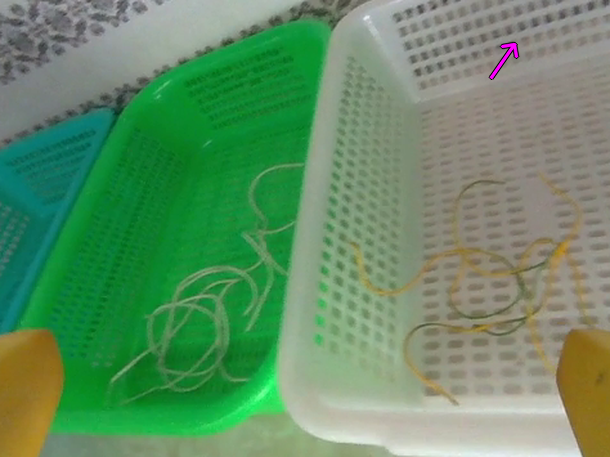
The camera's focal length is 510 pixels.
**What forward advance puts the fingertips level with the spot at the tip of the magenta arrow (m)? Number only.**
0.362

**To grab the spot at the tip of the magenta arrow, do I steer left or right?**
right

